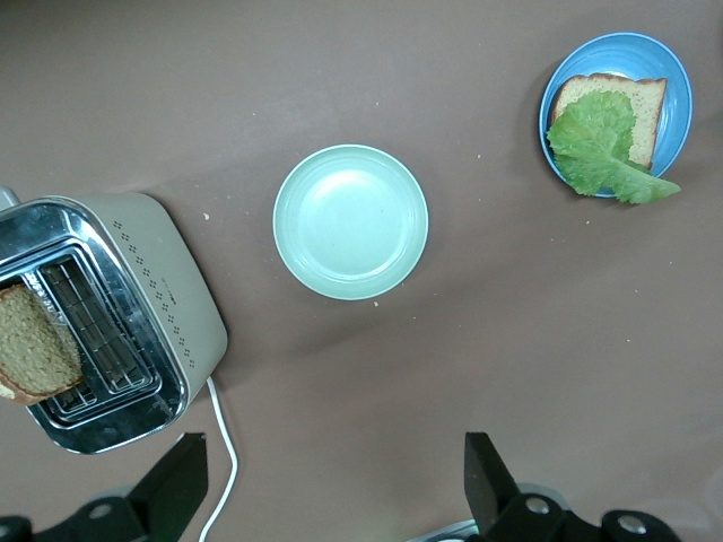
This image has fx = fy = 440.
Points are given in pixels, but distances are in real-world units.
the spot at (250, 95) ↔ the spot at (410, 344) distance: 15.5 in.
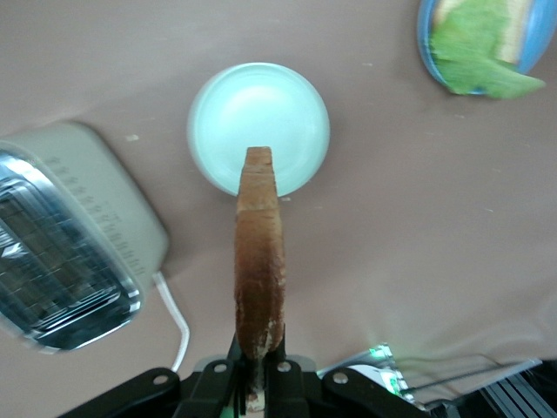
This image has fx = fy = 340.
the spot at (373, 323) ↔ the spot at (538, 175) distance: 16.2 in.
